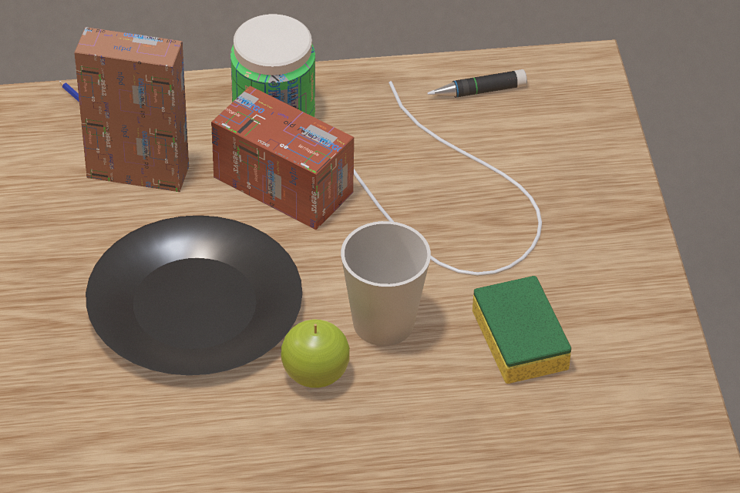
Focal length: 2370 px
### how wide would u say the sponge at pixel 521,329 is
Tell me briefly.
Maybe 7 centimeters.

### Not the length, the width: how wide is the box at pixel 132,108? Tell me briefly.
It measures about 10 centimeters.

